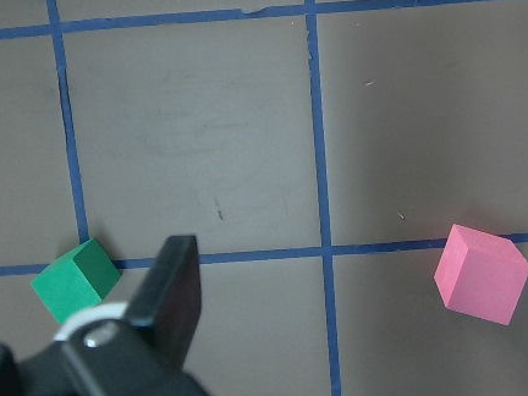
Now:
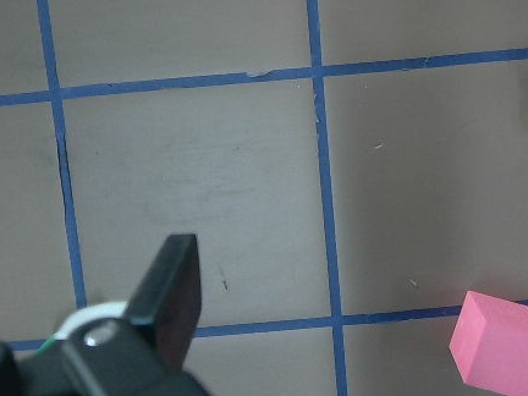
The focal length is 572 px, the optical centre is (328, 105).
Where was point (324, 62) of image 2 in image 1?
[317, 0]
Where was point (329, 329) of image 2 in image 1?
[319, 258]
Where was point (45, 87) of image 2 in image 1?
[46, 21]
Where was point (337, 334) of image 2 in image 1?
[327, 263]
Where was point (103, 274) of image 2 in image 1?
[104, 203]
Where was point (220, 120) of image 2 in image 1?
[216, 55]
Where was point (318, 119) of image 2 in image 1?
[311, 55]
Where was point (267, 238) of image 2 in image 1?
[260, 171]
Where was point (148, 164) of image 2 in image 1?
[146, 97]
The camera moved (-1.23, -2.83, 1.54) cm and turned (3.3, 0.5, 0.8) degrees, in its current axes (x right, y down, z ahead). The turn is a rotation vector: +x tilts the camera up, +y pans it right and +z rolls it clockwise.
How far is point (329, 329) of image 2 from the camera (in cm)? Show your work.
Same point in image 1: (319, 258)
Lens distortion: small
Without the rotation = (319, 258) rotated by (-3.3, -0.5, -0.8) degrees = (316, 294)
Parallax in y = 294 − 329 = -35 px
Pixels from centre = 294 − 105 = 189 px
Depth = (focal length × move down − pixels from centre × move ahead) / parallax = (572 × (-2.83) − 189 × 1.54) / (-35) = (-1618.76 − 291.06) / (-35) = -1909.82 / (-35) = 54.6 cm
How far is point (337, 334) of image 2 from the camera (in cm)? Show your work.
Same point in image 1: (327, 263)
Lens distortion: small
Without the rotation = (327, 263) rotated by (-3.3, -0.5, -0.8) degrees = (324, 299)
Parallax in y = 299 − 334 = -35 px
Pixels from centre = 299 − 105 = 194 px
Depth = (focal length × move down − pixels from centre × move ahead) / parallax = (572 × (-2.83) − 194 × 1.54) / (-35) = (-1618.76 − 298.76) / (-35) = -1917.52 / (-35) = 54.8 cm
